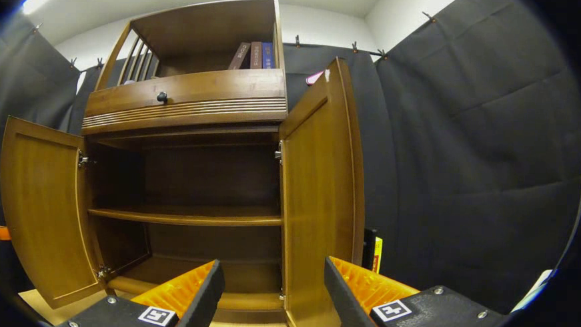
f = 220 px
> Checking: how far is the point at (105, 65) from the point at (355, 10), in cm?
289.5 centimeters
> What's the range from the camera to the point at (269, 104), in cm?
45.4 centimeters
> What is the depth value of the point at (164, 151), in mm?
786 millimeters
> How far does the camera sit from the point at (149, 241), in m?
0.768 meters
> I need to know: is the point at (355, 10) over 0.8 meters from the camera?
yes
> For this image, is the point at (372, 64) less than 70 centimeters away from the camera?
no
